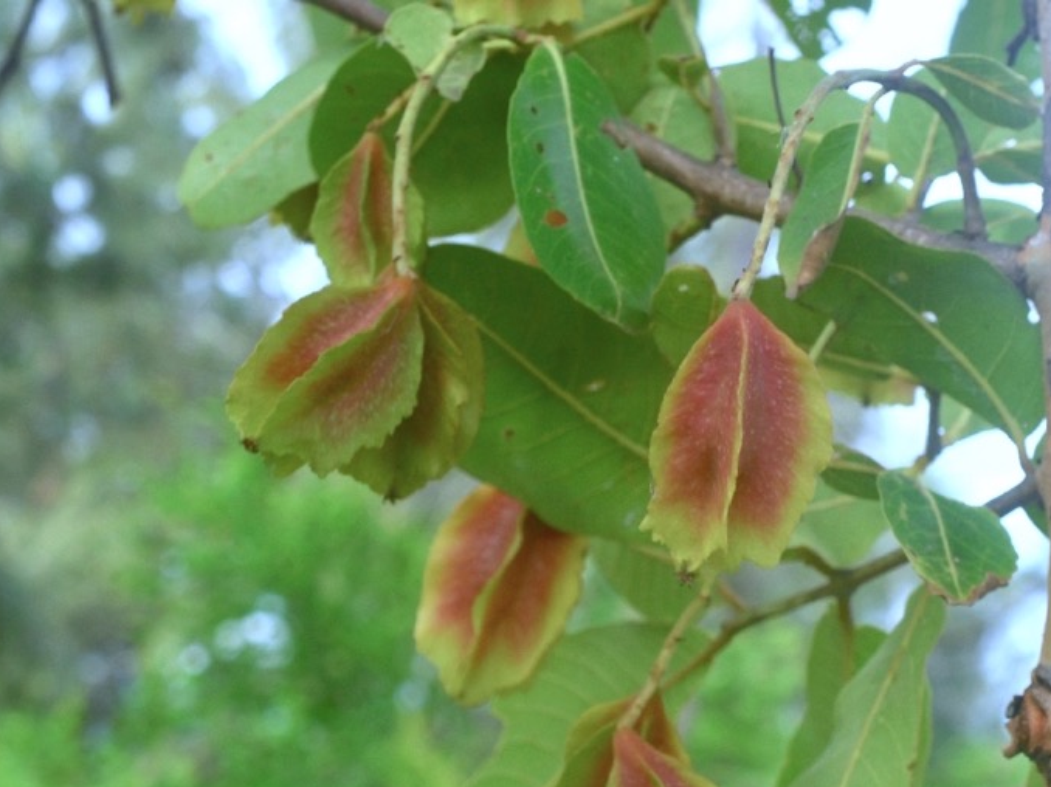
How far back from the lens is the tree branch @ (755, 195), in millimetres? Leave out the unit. 474
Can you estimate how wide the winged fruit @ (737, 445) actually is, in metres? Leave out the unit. 0.031
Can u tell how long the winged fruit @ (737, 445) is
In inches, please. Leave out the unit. 1.8
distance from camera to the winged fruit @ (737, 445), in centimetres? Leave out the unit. 39.2
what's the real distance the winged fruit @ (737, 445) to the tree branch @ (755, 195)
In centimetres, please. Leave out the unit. 9.9
